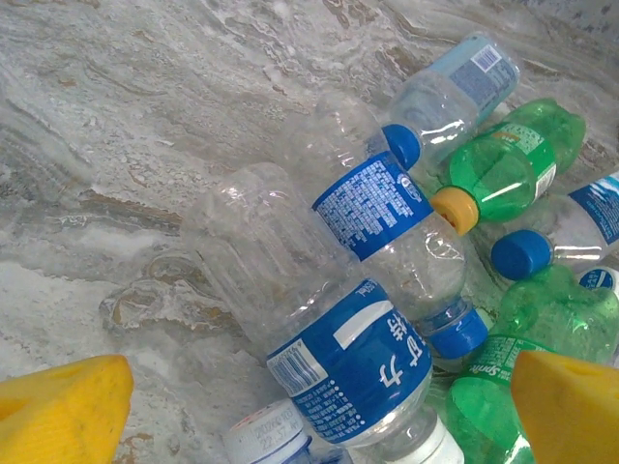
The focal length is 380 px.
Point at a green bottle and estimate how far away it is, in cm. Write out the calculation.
Position in the image: (499, 173)
Endpoints: (482, 135), (538, 195)
Span in the image = √((538 − 482)² + (195 − 135)²) = 82 px
Actual span ≈ 5.3 cm
Distance = focal length × actual span ÷ span in the image = 380 × 5.3 ÷ 82 = 24.6 cm
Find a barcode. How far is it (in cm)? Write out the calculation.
Position in the image: (295, 367)
Endpoints: (283, 349), (309, 388)
Span in the image = √((309 − 283)² + (388 − 349)²) = 47 px
Actual span ≈ 1.8 cm
Distance = focal length × actual span ÷ span in the image = 380 × 1.8 ÷ 47 = 14.6 cm
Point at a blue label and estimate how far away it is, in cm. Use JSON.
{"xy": [349, 369], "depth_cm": 14.6}
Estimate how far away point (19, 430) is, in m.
0.06
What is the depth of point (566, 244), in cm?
24.2
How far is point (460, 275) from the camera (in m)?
0.20
